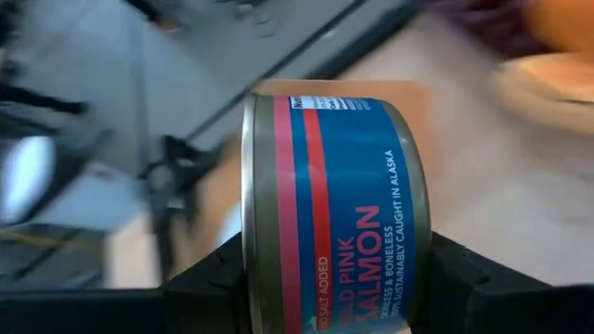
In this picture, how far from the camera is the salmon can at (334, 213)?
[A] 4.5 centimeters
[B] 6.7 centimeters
[B] 6.7 centimeters
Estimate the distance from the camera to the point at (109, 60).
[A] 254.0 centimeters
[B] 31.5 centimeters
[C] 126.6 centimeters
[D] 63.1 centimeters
[A] 254.0 centimeters
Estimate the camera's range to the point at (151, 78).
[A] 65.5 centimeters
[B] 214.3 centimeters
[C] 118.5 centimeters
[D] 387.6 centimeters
[B] 214.3 centimeters
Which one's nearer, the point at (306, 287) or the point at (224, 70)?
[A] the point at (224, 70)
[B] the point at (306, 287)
[B] the point at (306, 287)
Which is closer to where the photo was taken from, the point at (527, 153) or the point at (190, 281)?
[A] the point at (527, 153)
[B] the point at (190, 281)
[B] the point at (190, 281)
